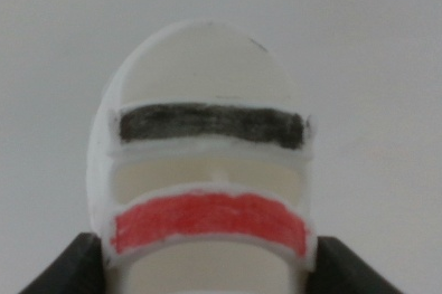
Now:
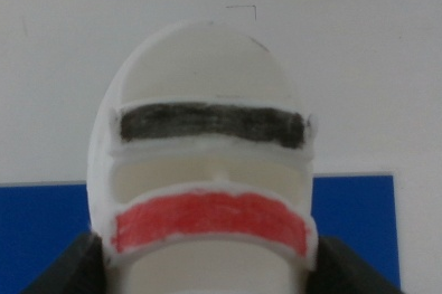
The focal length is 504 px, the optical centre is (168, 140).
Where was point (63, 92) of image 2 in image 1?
out of view
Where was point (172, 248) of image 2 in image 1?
moved
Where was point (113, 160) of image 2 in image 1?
moved
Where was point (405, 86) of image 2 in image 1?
hidden
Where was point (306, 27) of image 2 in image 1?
[26, 189]
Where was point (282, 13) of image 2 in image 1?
[6, 178]
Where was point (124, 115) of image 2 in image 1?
moved
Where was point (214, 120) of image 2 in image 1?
moved
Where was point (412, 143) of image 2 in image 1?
hidden
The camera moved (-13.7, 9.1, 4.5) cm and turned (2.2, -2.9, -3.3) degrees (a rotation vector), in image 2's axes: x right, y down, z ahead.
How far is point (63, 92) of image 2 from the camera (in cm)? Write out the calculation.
Match in image 1: out of view, so can't triangulate
Estimated depth ≈ 24.7 cm
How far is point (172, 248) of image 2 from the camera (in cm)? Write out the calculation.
Match in image 1: it moved, so can't triangulate
Estimated depth ≈ 10.2 cm
